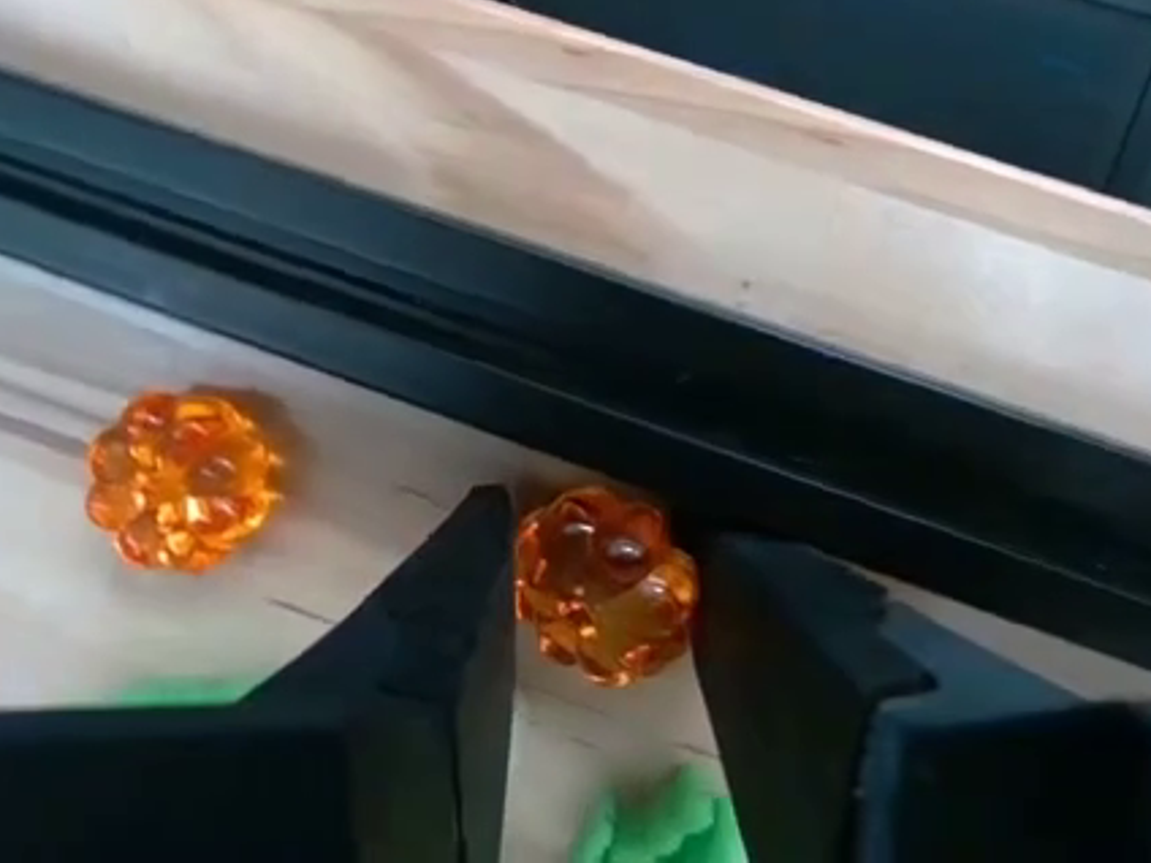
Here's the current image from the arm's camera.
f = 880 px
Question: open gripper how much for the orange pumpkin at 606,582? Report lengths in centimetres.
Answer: 1.9cm

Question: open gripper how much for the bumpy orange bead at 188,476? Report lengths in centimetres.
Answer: 2.4cm

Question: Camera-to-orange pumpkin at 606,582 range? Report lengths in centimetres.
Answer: 9.9cm

